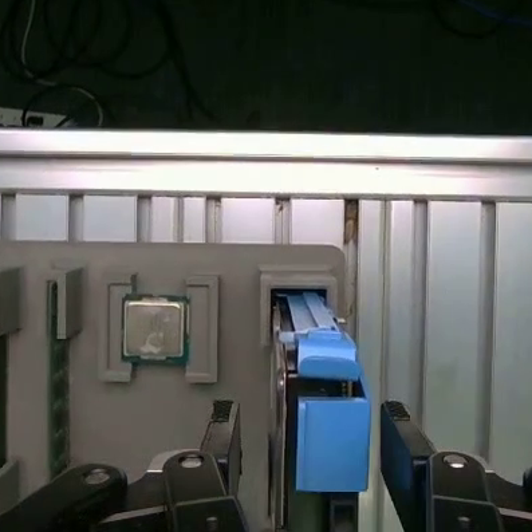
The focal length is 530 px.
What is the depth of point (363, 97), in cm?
113.3
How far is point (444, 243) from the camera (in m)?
0.31
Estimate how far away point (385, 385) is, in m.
0.31
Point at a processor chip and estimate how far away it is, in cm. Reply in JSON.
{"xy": [154, 320], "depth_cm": 28.6}
